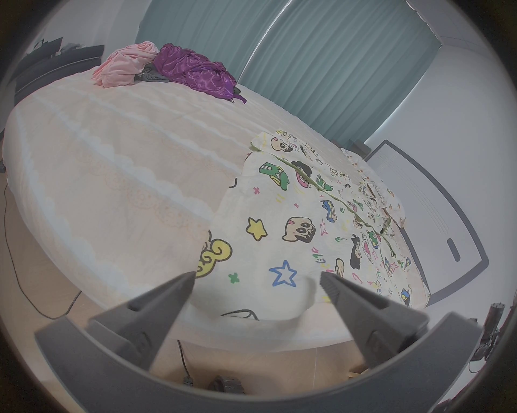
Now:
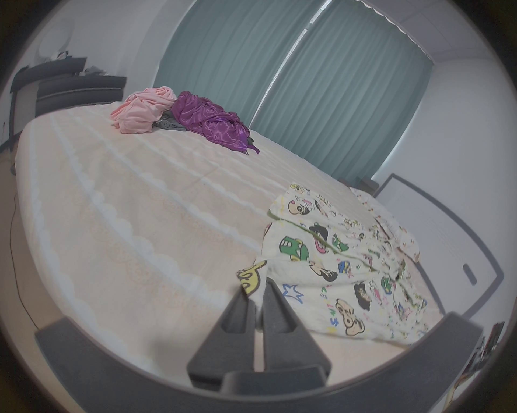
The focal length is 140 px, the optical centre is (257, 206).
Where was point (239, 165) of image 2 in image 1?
[223, 109]
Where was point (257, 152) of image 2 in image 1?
[244, 101]
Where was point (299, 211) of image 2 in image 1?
[282, 147]
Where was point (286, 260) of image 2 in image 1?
[266, 180]
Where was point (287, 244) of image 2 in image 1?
[267, 168]
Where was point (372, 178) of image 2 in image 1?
[365, 143]
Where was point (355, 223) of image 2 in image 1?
[342, 174]
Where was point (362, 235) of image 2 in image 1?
[348, 185]
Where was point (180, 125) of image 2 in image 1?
[163, 77]
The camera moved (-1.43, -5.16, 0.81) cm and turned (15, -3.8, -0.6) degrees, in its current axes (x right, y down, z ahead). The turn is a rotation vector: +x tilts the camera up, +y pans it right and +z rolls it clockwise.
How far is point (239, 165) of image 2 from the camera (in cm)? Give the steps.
Match in image 1: (223, 109)
Lens distortion: too large to triangulate
Estimated depth: about 35.4 cm
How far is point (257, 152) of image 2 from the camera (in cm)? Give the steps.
Match in image 1: (244, 101)
Lens distortion: too large to triangulate
Estimated depth: about 55.1 cm
